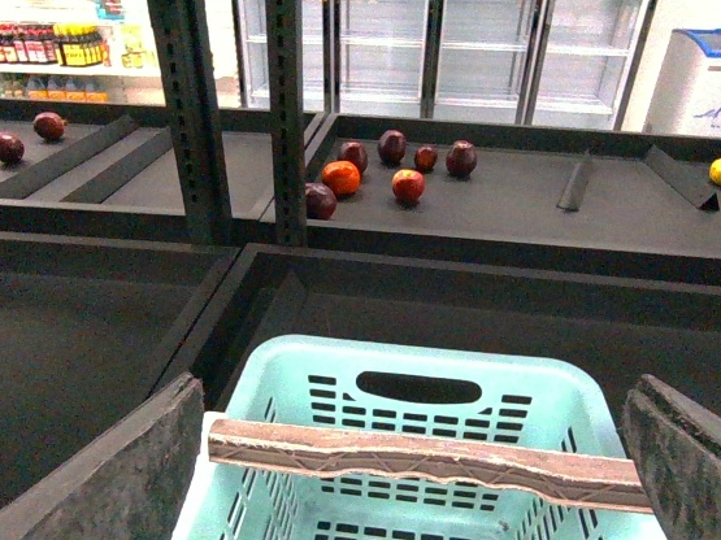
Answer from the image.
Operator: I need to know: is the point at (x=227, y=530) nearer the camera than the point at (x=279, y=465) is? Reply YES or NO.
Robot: NO
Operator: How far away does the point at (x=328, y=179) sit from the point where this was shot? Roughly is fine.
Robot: From the viewpoint of this photo, the point at (x=328, y=179) is 1247 mm away.
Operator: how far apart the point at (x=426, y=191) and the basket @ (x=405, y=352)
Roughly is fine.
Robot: The estimated distance from the basket @ (x=405, y=352) to the point at (x=426, y=191) is 898 mm.
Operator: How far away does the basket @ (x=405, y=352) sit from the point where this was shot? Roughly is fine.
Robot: The basket @ (x=405, y=352) lies at roughly 446 mm from the camera.
